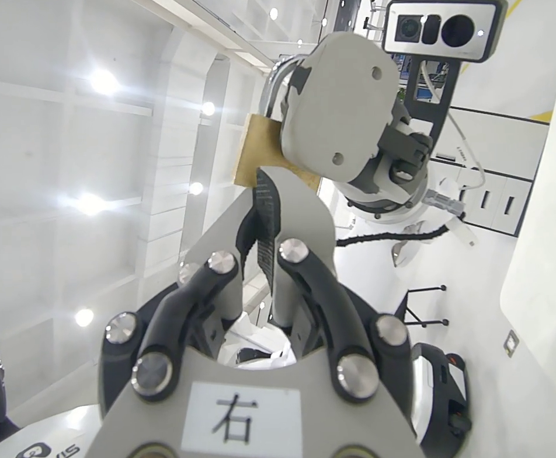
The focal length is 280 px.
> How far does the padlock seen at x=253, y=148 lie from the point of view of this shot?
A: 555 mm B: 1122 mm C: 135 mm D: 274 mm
C
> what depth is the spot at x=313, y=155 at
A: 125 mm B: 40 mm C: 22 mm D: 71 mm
A
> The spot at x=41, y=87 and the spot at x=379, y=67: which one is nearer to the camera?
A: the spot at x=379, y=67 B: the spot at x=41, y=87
A
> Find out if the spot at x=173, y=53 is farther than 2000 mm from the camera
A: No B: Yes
B
